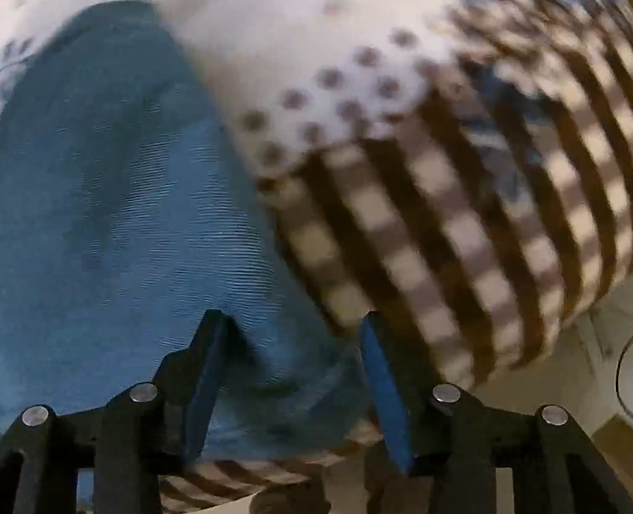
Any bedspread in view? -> Yes.
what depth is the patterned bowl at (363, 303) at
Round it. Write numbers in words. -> Not in frame.
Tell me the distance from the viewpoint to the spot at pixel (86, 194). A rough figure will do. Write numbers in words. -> One hundred seventeen millimetres.
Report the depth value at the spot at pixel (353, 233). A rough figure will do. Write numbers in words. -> One hundred twenty-five millimetres.
